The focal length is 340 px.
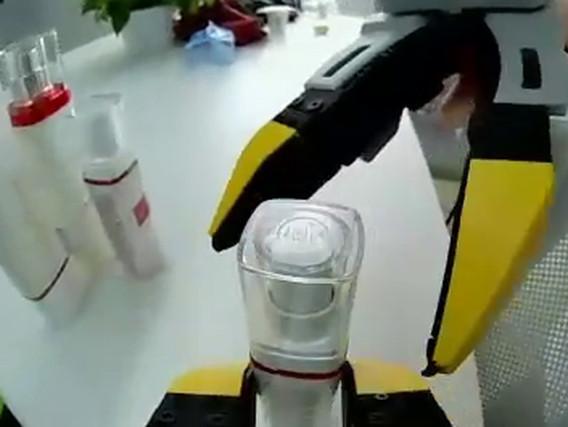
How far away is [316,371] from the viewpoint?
0.091 metres

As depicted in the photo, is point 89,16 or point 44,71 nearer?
point 44,71

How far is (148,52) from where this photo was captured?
2.491 ft

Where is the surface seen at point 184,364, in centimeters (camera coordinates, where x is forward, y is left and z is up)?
(17.3, 5.6, -8.5)

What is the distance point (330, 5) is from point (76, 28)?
191.0cm

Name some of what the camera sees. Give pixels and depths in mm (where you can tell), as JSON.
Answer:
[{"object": "white table", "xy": [206, 126], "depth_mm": 406}, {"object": "small bottle", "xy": [121, 207], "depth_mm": 175}, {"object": "red-collared pump bottle", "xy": [42, 150], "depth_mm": 155}, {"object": "clear square cap", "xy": [298, 271]}]

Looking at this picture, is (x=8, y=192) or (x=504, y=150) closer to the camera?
(x=504, y=150)

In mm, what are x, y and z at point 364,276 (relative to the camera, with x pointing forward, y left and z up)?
(225, -55, -43)

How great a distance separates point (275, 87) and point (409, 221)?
34.4 cm

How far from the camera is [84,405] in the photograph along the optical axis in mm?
144

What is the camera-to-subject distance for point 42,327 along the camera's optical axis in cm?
17.9

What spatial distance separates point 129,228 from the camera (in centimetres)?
18.4

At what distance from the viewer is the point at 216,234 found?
0.369 ft

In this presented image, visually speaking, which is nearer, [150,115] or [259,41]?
[150,115]

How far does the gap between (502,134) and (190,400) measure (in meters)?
0.109

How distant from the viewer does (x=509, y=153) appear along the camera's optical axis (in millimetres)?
68

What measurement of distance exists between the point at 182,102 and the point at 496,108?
18.56 inches

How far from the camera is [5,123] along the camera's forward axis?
0.126 metres
